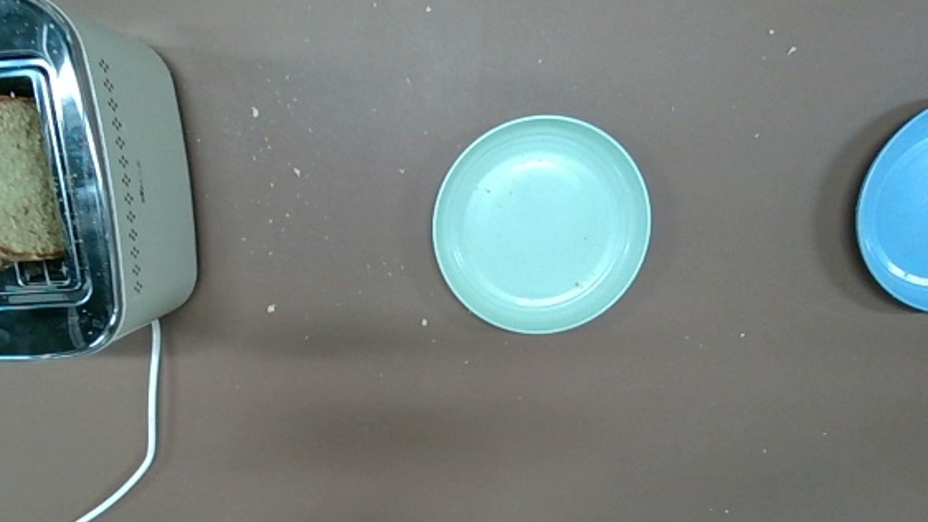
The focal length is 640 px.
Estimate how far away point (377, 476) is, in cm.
66.9
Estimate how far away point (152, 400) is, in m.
0.65
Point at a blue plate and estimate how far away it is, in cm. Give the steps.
Pixel: (540, 220)
Opposite edges: (433, 224), (649, 224)
Size in pixels = 649 - 433 = 216 px
Real size ≈ 19.6 cm
Distance from the camera = focal length × real size / size in pixels = 640 × 19.6 / 216 = 58.1 cm
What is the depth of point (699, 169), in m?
0.59
